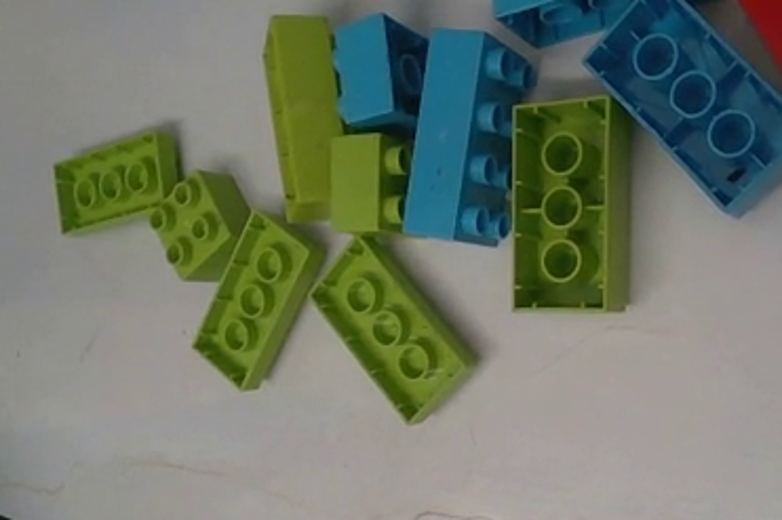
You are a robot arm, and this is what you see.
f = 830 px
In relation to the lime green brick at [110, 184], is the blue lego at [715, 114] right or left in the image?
Right.
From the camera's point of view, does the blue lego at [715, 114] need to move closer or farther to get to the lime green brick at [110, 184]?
Farther.
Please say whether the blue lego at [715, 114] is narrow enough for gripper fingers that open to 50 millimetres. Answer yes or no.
Yes.
